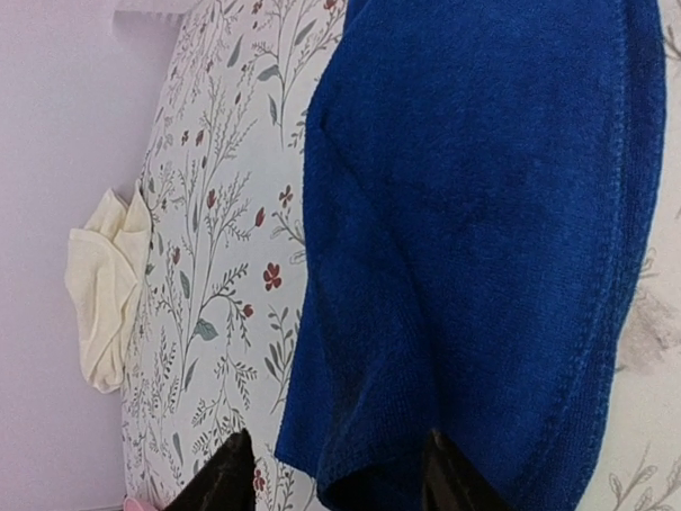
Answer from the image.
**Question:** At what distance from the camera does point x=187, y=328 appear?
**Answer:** The depth is 0.290 meters.

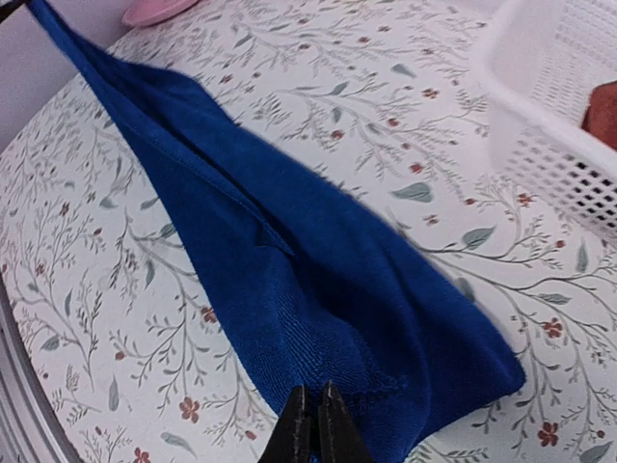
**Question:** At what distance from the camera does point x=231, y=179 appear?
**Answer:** The depth is 0.274 meters.

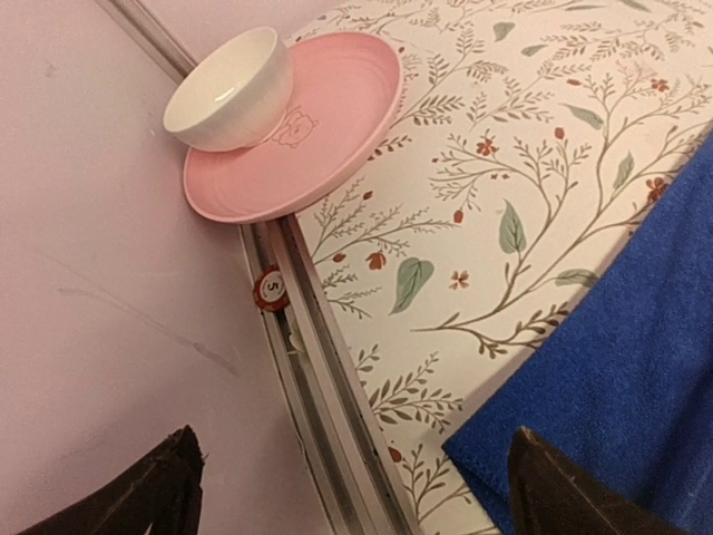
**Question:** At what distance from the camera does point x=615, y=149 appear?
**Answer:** The depth is 0.178 meters.

